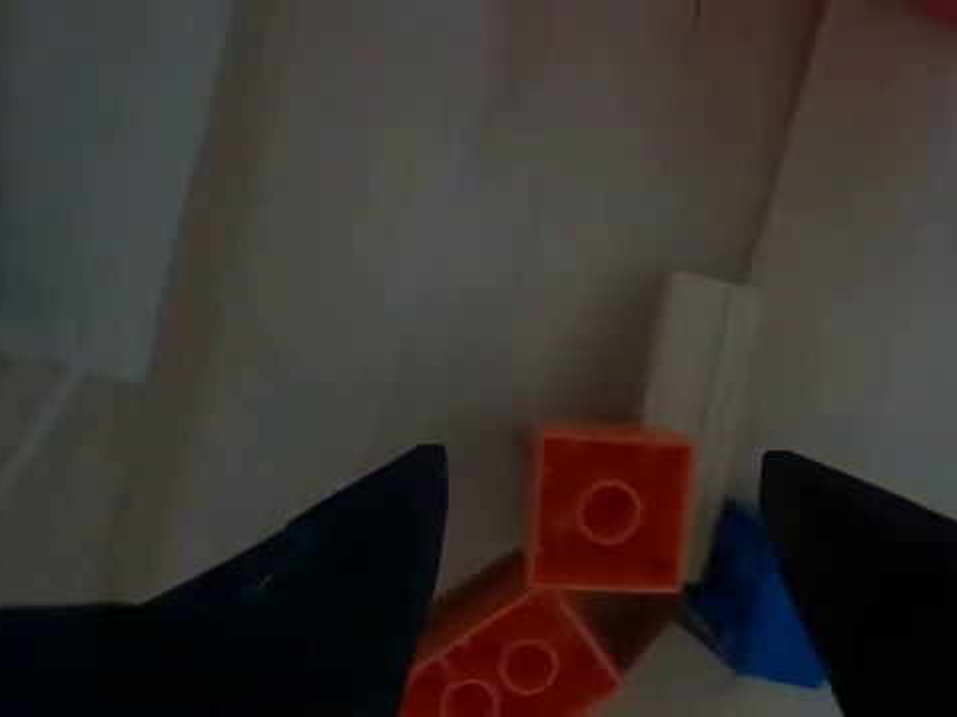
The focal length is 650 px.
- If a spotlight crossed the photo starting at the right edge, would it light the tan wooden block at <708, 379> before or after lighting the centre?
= before
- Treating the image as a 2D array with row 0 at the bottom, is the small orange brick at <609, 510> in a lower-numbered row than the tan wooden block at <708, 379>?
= yes
